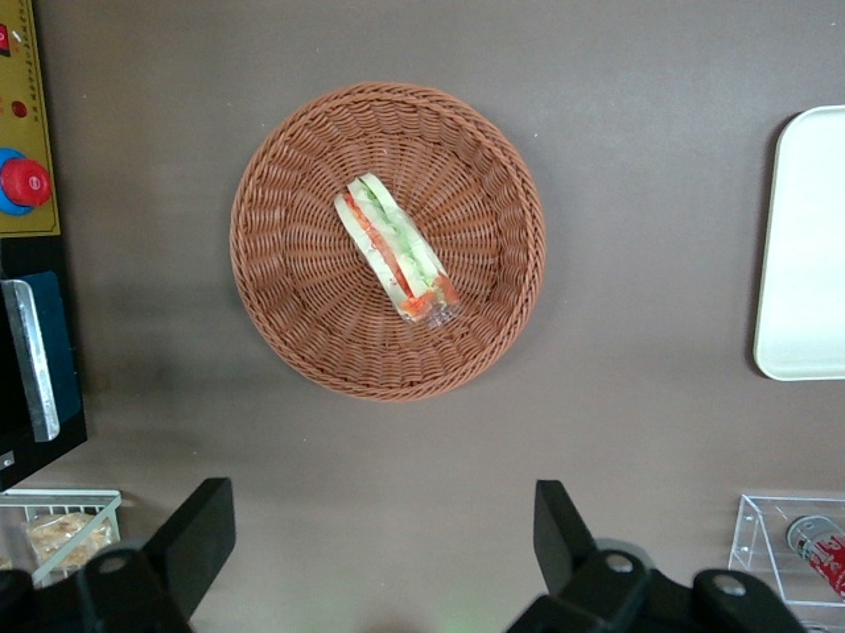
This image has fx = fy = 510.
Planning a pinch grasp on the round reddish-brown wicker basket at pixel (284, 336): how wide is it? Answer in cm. 29.2cm.
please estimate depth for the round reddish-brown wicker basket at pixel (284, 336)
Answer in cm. 50.9cm.
